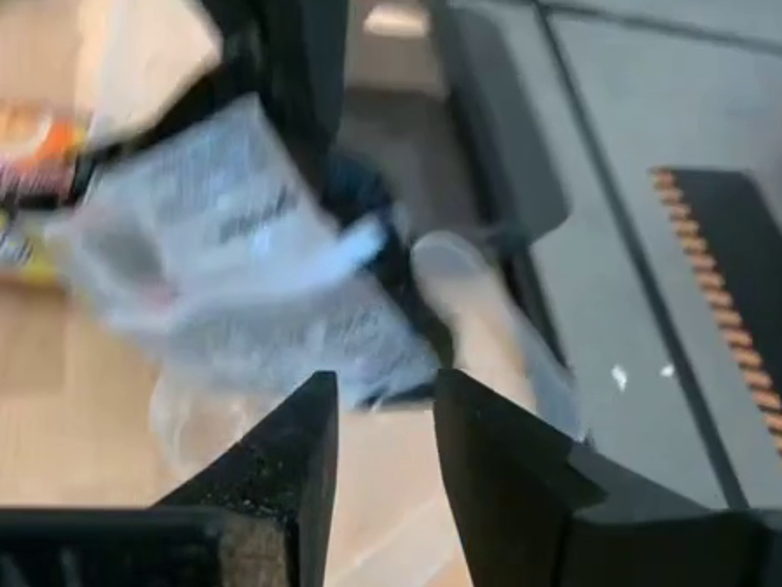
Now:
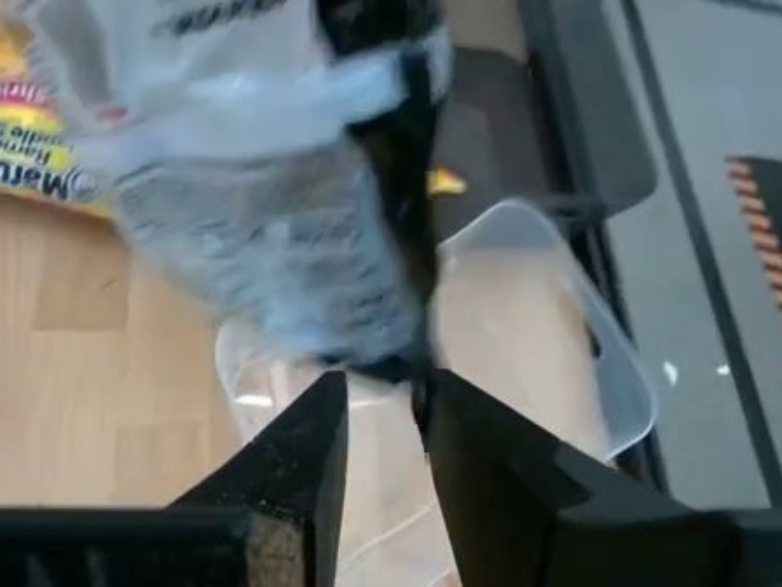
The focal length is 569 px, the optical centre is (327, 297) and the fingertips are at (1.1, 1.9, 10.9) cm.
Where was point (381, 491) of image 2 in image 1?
[349, 518]
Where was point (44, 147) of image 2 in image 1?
out of view
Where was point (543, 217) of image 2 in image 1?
[468, 251]
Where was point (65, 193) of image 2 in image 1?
out of view
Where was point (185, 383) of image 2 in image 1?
[126, 439]
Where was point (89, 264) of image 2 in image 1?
[22, 331]
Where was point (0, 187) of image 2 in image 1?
out of view
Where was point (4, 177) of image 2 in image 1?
out of view
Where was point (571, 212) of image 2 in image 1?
[497, 240]
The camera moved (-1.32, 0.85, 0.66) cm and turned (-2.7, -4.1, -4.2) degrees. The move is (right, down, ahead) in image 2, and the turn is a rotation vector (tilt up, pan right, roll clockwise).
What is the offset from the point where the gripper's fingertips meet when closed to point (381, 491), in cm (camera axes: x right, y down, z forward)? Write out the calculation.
In image 1: (349, 518)
Lens distortion: small
Corrected for the turn = (349, 518) rotated by (2.7, 4.1, 4.2) degrees = (374, 491)
Parallax in x = 374 − 381 = -7 px, too small to triangulate
Depth ≈ 31.3 cm
Right of the camera = (x − centre x) × depth / focal length = (381 − 327) × 31.3 / 569 = 3.0 cm
Down from the camera = (y − centre y) × depth / focal length = (491 − 297) × 31.3 / 569 = 10.7 cm
From the fingertips = (right, down, depth) − fingertips = (3.0, 10.7, 31.3) − (1.1, 1.9, 10.9) = (1.9, 8.8, 20.4) cm
Between the fingers? no
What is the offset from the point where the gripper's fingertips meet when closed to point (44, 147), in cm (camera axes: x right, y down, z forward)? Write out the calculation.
In image 1: out of view, so can't triangulate
Depth ≈ 29.7 cm
Right of the camera = (x − centre x) × depth / focal length = (44 − 327) × 29.7 / 569 = -14.8 cm
Down from the camera = (y − centre y) × depth / focal length = (147 − 297) × 29.7 / 569 = -7.8 cm
From the fingertips = (right, down, depth) − fingertips = (-14.8, -7.8, 29.7) − (1.1, 1.9, 10.9) = (-15.9, -9.7, 18.8) cm
Between the fingers? no
